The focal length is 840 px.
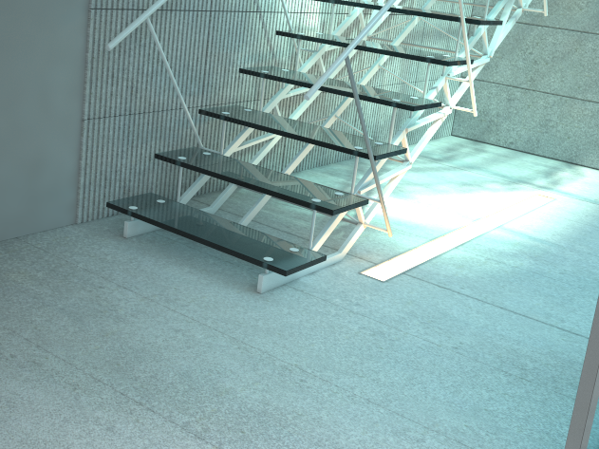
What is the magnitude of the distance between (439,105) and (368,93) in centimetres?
28

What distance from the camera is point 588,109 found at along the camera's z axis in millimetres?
5208

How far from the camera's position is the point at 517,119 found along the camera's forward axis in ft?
17.9

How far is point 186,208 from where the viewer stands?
3.14 meters

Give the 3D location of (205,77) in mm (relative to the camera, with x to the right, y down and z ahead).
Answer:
(-397, -621, 3507)

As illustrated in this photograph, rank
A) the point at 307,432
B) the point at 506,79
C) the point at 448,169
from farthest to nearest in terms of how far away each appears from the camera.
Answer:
the point at 506,79, the point at 448,169, the point at 307,432

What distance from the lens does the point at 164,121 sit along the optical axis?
3.38m

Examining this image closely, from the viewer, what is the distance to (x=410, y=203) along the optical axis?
13.1 ft

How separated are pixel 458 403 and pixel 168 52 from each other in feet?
5.92

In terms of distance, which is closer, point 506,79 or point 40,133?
point 40,133

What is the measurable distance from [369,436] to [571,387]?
0.70 metres

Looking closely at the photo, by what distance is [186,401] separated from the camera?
2066 mm

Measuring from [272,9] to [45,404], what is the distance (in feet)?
7.60

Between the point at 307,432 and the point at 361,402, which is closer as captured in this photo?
the point at 307,432

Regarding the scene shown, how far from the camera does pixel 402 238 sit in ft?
11.4

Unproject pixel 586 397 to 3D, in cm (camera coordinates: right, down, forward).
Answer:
(56, 33, 170)

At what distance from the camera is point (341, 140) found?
3110 mm

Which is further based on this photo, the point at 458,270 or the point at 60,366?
the point at 458,270

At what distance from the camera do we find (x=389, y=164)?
471cm

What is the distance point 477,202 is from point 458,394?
2.01m

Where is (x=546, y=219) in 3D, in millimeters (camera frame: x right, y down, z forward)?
(1155, -26, 4025)

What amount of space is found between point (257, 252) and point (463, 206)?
158cm

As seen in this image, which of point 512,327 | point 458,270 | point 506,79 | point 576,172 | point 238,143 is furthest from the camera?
point 506,79
